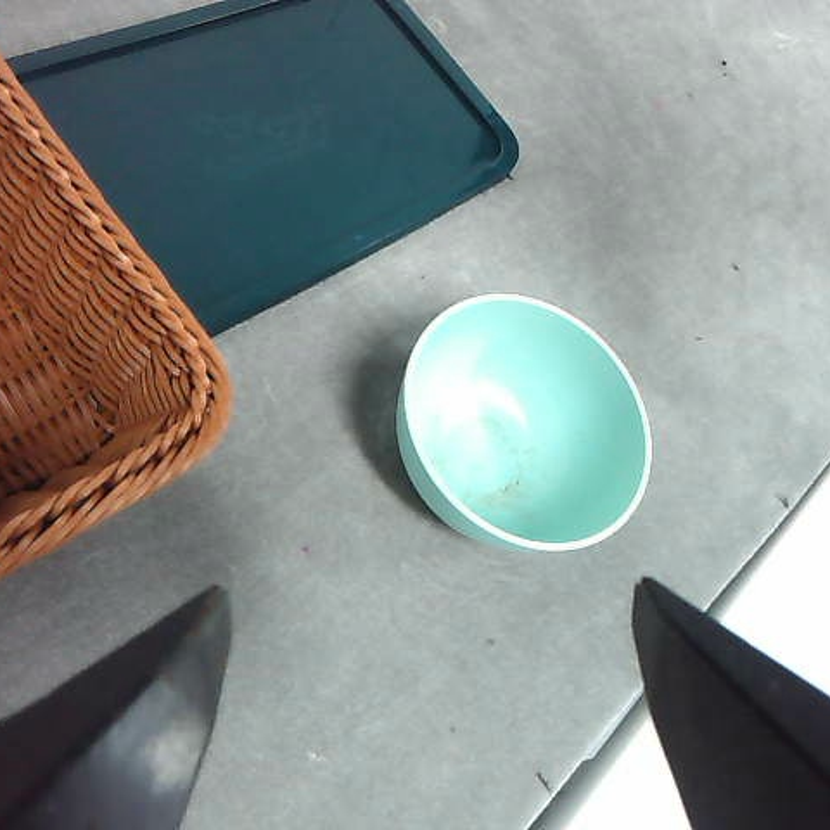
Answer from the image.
1. With respect to the basket seen at (x=26, y=363), what is the relative position of the bowl seen at (x=523, y=422) along the camera's left/right, up/down and forward/back axes? In inches, please. Use signs: + is right and down and forward.
(+8.2, +1.0, +3.6)
2. in the photo, which way should the gripper shift sideways to get in line with the flat dark tray seen at (x=265, y=146)?
left
3. Vertically in the image, from the bowl seen at (x=523, y=422) to the flat dark tray seen at (x=265, y=146): up or down?
up
4. Does 20 in of forward motion overshoot the flat dark tray seen at (x=265, y=146), in terms of where the gripper's fingertips end up?
Yep
